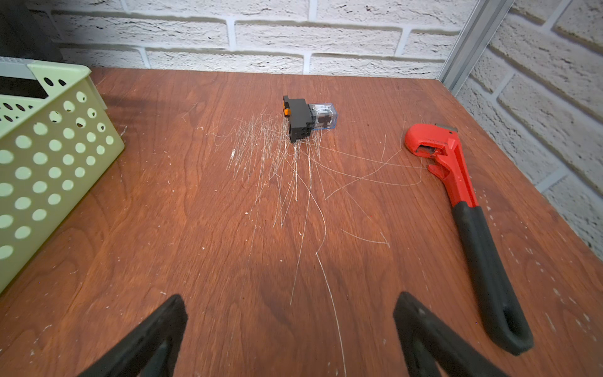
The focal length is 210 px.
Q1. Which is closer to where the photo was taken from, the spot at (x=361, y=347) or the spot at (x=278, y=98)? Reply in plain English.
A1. Pretty sure it's the spot at (x=361, y=347).

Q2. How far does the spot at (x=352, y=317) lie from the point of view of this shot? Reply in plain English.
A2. Looks like 151 mm.

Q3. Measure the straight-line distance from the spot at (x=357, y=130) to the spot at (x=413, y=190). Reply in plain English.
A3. I get 104 mm.

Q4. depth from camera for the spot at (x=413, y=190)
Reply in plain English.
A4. Estimated at 223 mm.

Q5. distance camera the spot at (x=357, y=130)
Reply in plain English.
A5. The camera is 284 mm from the spot at (x=357, y=130).

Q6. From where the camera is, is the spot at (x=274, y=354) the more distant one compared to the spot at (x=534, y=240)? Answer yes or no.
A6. No

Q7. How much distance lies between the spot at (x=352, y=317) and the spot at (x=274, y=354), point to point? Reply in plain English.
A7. Approximately 58 mm.

